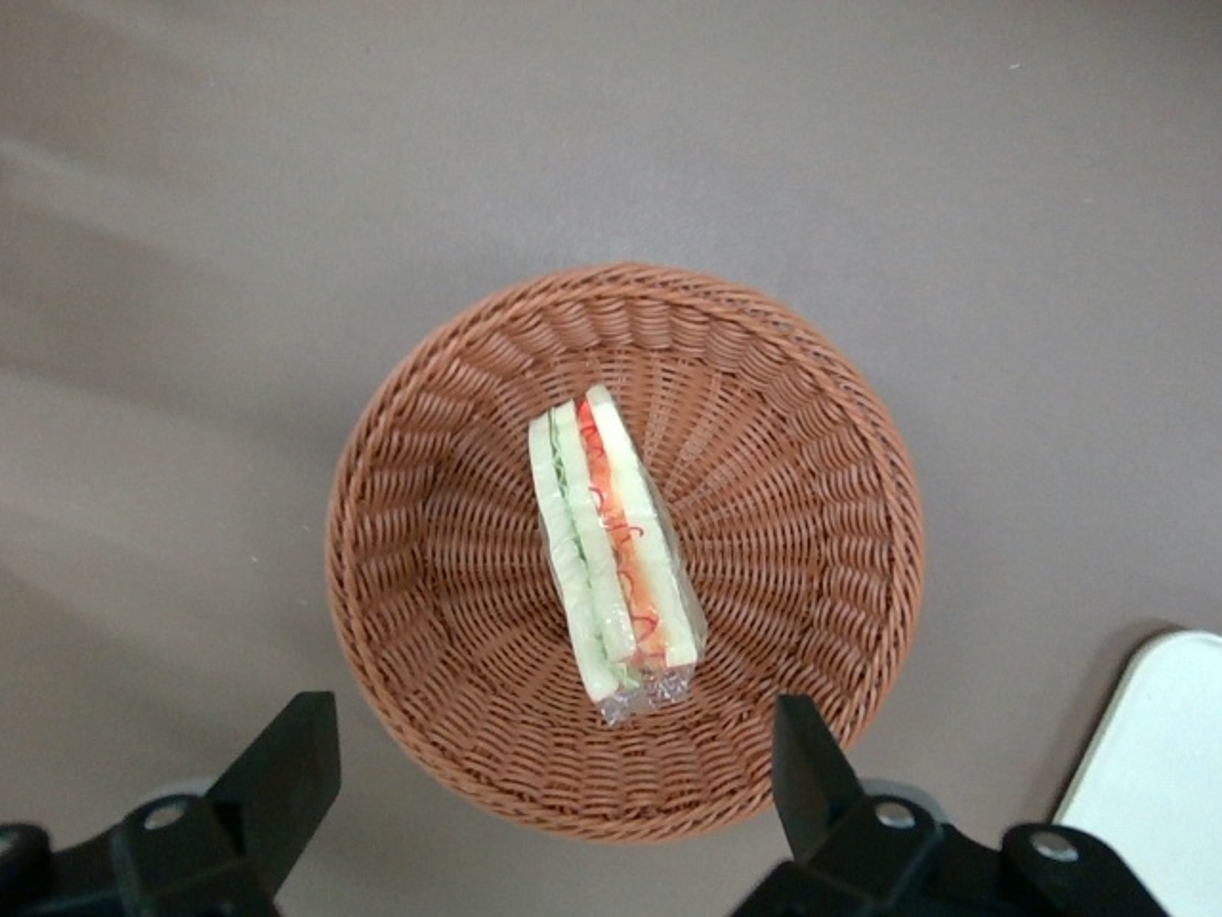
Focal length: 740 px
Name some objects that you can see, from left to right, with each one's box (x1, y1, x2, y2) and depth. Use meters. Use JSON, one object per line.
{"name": "brown wicker basket", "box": [327, 264, 922, 841], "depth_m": 0.395}
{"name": "wrapped sandwich", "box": [529, 386, 706, 724], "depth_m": 0.295}
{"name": "white rectangular object", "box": [1056, 630, 1222, 917], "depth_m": 0.434}

